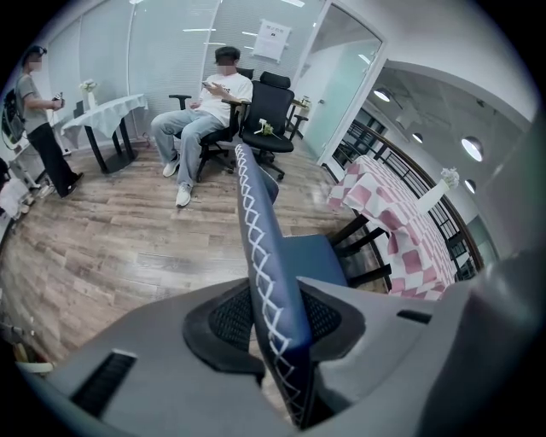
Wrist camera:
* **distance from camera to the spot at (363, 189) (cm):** 48
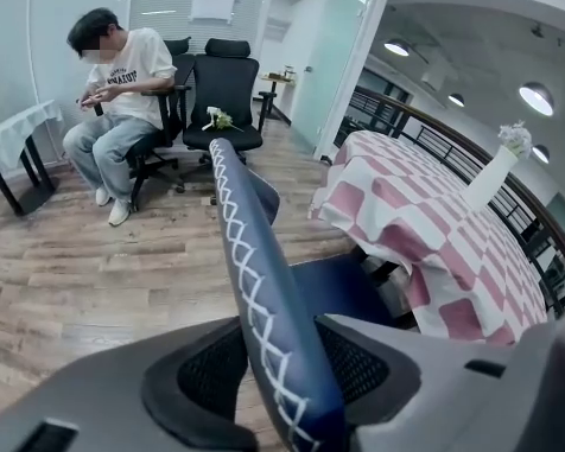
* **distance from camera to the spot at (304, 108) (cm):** 231
